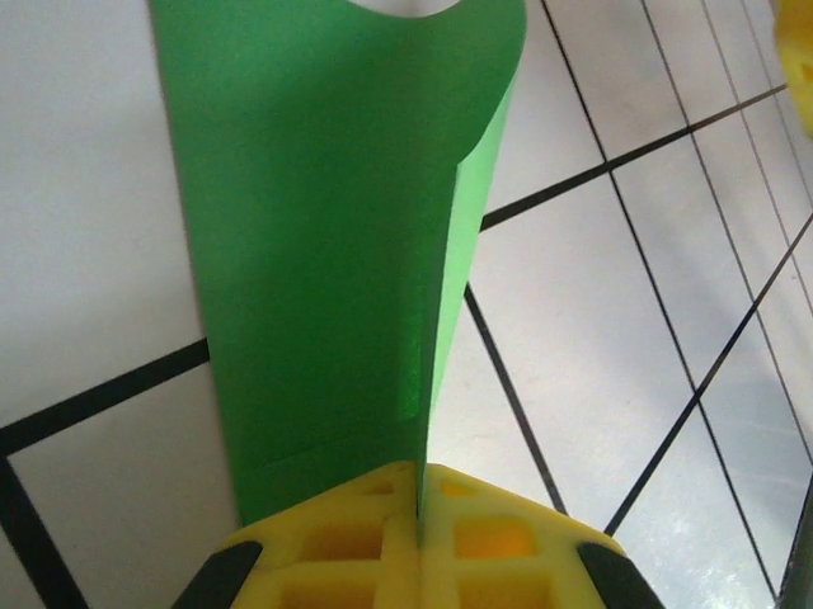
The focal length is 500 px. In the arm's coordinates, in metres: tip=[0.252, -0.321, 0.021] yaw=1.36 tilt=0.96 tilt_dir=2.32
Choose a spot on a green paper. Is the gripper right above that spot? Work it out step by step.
Green paper: pixel (337, 126)
Spot straight below the gripper: (370, 486)
Error right in the picture ≈ -0.012 m
Error up in the picture ≈ 0.079 m
Picture right, in the arm's axes = (cos(yaw), sin(yaw)) = (cos(1.36), sin(1.36)) = (0.209, 0.978)
Picture up, in the arm's axes = (-sin(yaw), cos(yaw)) = (-0.978, 0.209)
Move = error right · picture right + error up · picture up = -0.012 · (0.209, 0.978) + 0.079 · (-0.978, 0.209) = (-0.080, 0.005) m
New position = tip + move = (0.252, -0.321) + (-0.080, 0.005) = (0.172, -0.316) m
Length of the move = √((-0.080)² + 0.005²) = 0.080 m
Lined up (within 0.02 m)? 0.080 ≥ 0.02, so no
